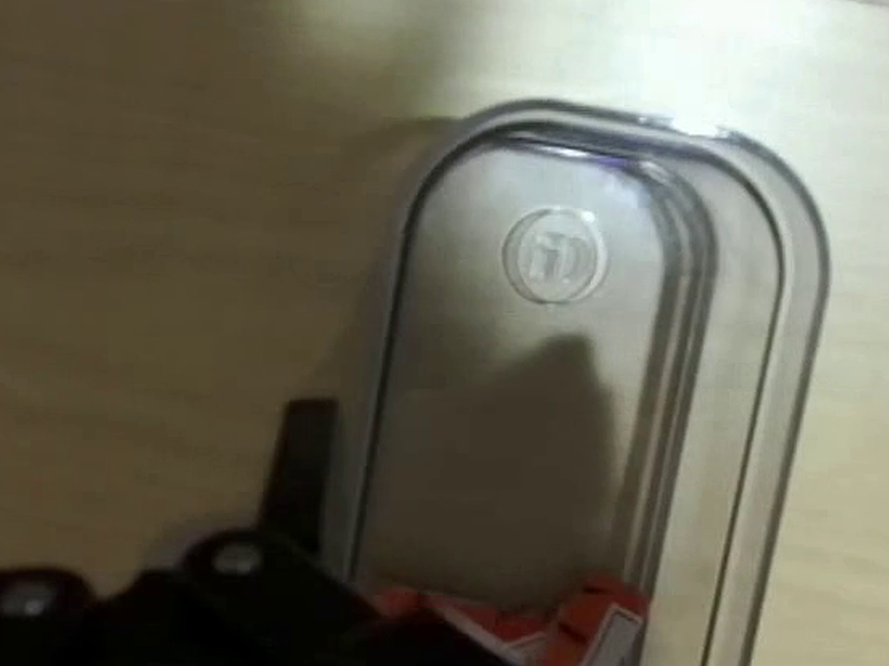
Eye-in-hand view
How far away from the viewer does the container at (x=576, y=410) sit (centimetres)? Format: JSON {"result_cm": 26.8}
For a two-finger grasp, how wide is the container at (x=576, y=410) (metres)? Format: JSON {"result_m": 0.100}
